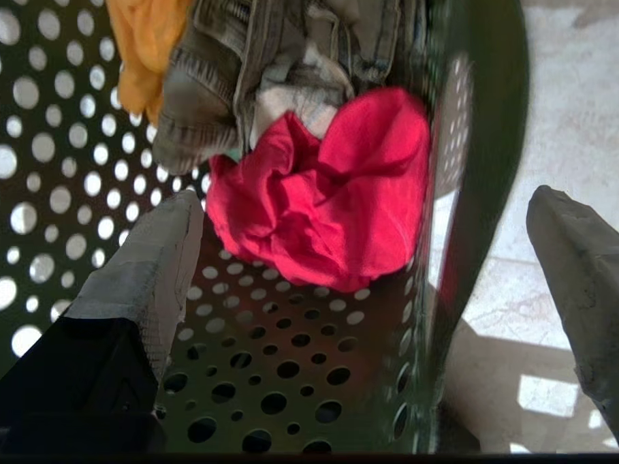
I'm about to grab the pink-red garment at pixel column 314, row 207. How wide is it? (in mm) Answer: 177 mm
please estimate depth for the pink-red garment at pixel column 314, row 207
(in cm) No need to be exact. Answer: 35 cm
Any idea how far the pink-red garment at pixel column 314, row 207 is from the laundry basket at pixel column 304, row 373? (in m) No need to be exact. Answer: 0.13 m
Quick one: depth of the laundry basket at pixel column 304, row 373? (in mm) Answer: 319 mm
